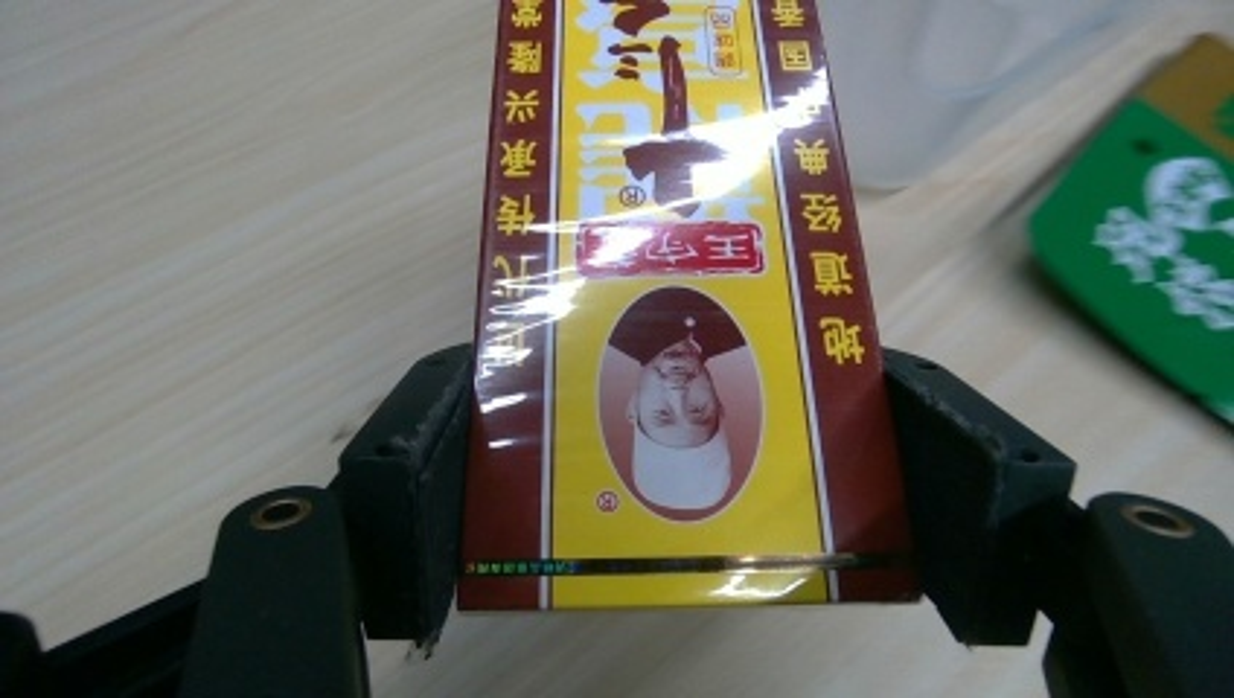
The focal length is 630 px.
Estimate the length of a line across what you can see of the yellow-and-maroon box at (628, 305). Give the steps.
Actual size ≈ 5.2 cm
Edge pixels: (478, 305), (868, 305)
Apparent size = 868 - 478 = 390 px
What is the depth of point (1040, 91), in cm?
24.8
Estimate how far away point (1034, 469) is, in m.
0.062
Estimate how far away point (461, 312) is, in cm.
19.6
